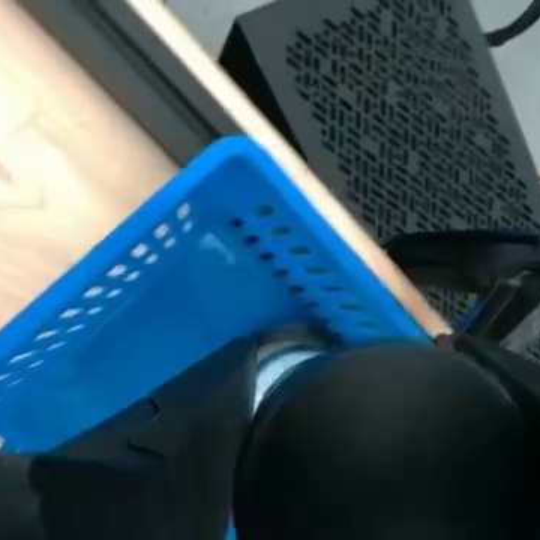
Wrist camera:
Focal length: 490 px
[request] How much farther forward along the approach axis is the tall blue bin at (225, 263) than the fingertips in inches?
[reply] 2.2
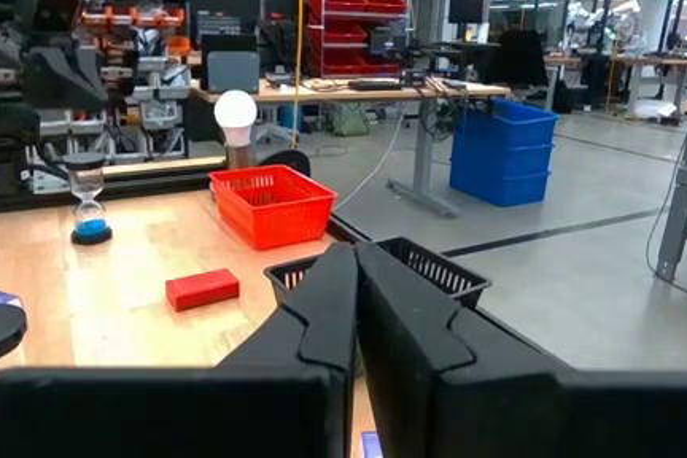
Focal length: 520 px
[request] How much farther forward along the approach axis is the red block at (191, 291) than the fingertips in inches?
[reply] 11.9
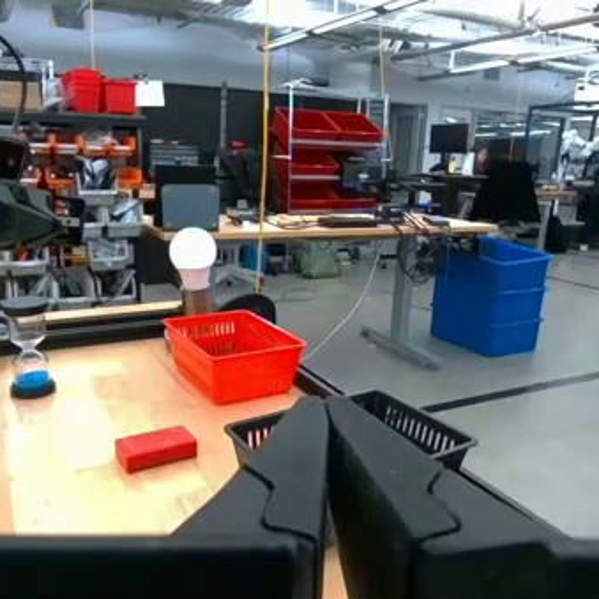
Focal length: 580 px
[request] How much farther forward along the approach axis is the red block at (144, 451) than the fingertips in inches?
[reply] 11.9
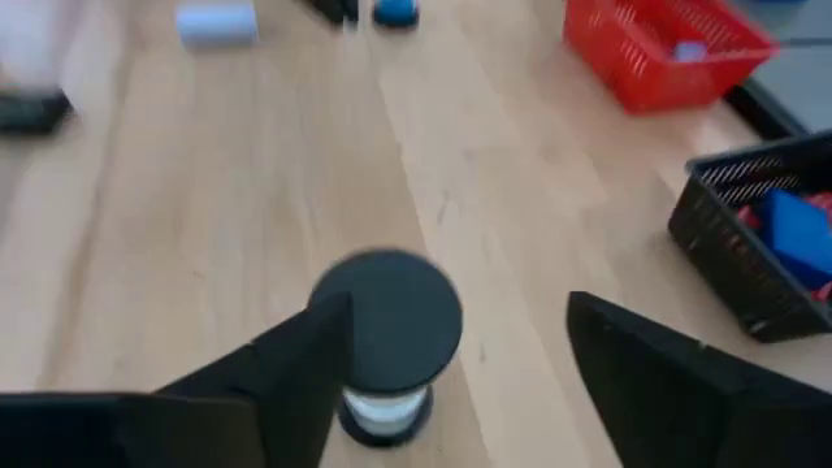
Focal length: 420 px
[request] How much farther forward along the approach axis is the blue block at (796, 222) than the fingertips in inches?
[reply] 5.6
